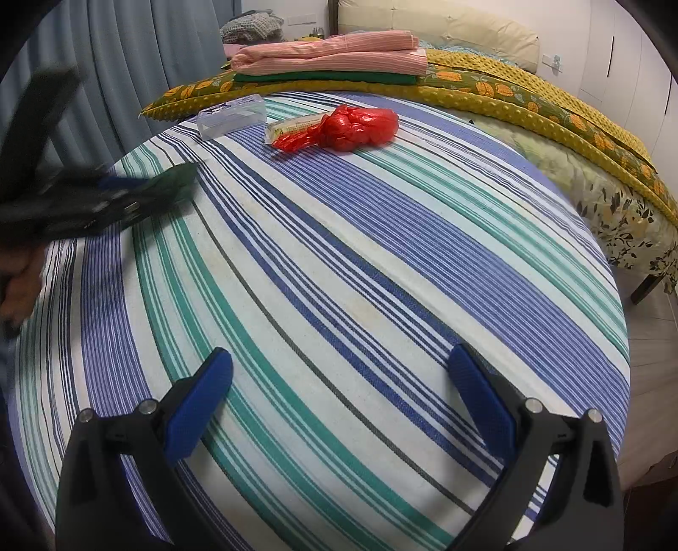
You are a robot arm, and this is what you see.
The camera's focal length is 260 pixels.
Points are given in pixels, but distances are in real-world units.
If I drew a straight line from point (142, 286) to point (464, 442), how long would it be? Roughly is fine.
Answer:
~205 mm.
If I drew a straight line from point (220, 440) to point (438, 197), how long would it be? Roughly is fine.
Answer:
~204 mm.
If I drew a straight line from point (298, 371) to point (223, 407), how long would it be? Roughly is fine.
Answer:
~40 mm.
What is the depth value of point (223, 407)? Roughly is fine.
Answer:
~99 mm.
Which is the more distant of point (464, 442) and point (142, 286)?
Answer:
Point (142, 286).
